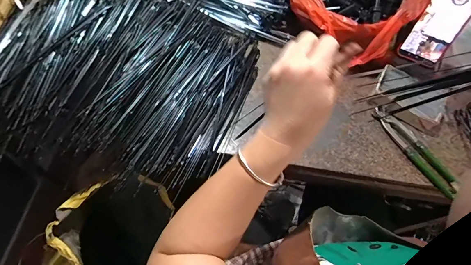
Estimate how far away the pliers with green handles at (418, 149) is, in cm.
52.0
